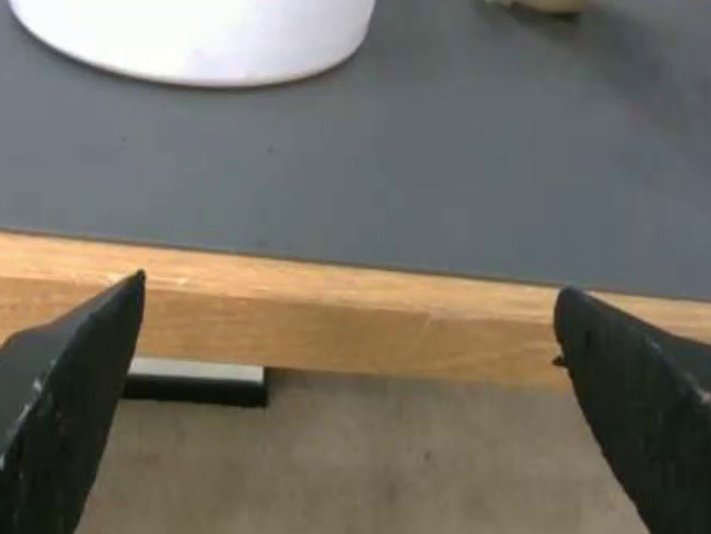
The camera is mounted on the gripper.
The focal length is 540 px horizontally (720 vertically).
Give me the depth of the point at (x=459, y=8). Use m.
In camera coordinates, the point at (x=459, y=8) has a depth of 0.370 m.
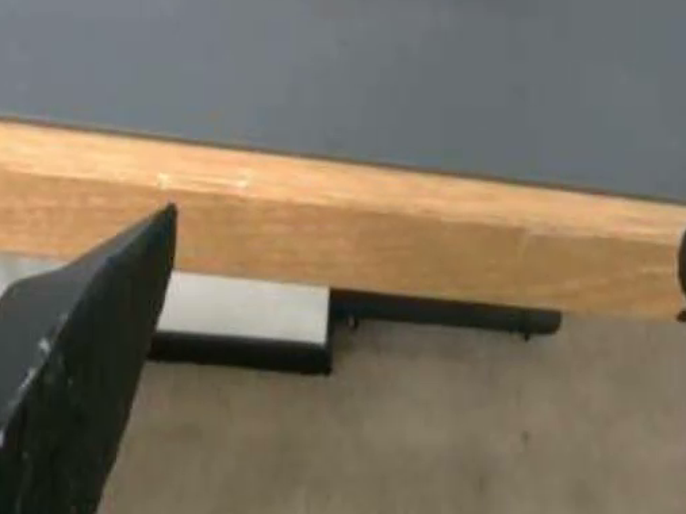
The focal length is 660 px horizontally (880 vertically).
Give me the depth of the point at (x=635, y=8). Use m.
In camera coordinates, the point at (x=635, y=8) has a depth of 0.259 m.
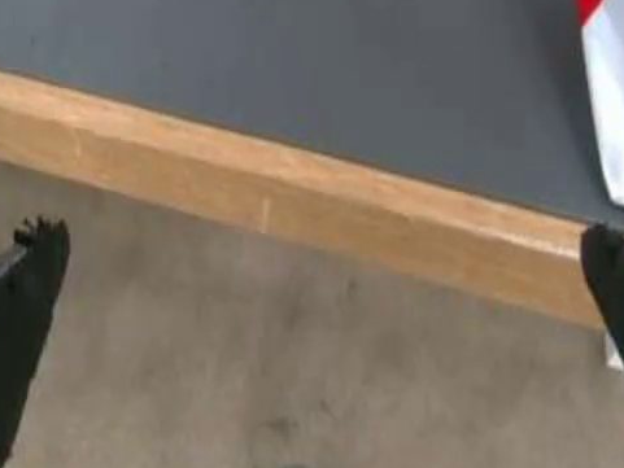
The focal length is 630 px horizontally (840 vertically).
Give me the depth of the point at (x=361, y=349). Use m.
In camera coordinates, the point at (x=361, y=349) has a depth of 1.072 m.
